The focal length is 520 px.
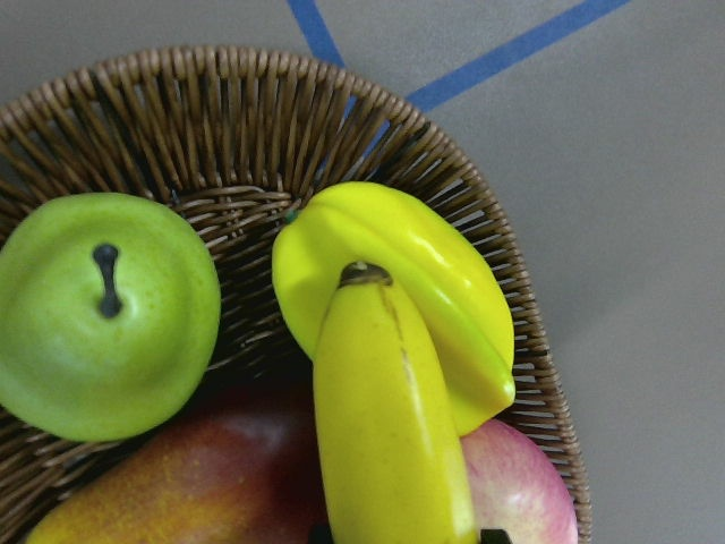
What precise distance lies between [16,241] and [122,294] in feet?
0.12

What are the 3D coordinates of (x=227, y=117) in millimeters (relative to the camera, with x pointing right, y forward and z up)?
(-47, 182, 53)

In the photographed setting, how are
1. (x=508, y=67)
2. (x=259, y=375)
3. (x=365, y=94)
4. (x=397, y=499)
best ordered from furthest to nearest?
1. (x=508, y=67)
2. (x=259, y=375)
3. (x=365, y=94)
4. (x=397, y=499)

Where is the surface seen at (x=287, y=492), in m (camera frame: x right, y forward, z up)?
(-0.024, 0.164, -0.070)

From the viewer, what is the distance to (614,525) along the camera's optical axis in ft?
0.96

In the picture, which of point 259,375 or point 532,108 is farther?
point 532,108

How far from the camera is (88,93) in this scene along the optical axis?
15.9 cm

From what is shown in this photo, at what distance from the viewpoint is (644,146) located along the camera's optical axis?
0.26 metres

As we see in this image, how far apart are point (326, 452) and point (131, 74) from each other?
127mm

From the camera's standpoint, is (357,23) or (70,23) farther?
(357,23)

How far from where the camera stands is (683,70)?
0.867 ft

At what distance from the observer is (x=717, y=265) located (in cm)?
28.9

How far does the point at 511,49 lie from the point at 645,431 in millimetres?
217

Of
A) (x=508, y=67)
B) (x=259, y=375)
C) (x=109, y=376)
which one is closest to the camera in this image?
(x=109, y=376)

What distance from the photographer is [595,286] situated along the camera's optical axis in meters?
0.27

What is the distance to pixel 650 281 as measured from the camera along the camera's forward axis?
27.7cm

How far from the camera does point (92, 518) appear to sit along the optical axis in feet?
0.52

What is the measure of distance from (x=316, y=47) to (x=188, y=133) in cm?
6.7

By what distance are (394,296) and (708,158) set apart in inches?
9.09

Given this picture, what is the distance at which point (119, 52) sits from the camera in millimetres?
192

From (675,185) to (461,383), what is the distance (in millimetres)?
188

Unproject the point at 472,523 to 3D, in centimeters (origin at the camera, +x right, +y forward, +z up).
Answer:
(2.7, 12.6, -6.1)

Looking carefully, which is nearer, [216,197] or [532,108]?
[216,197]
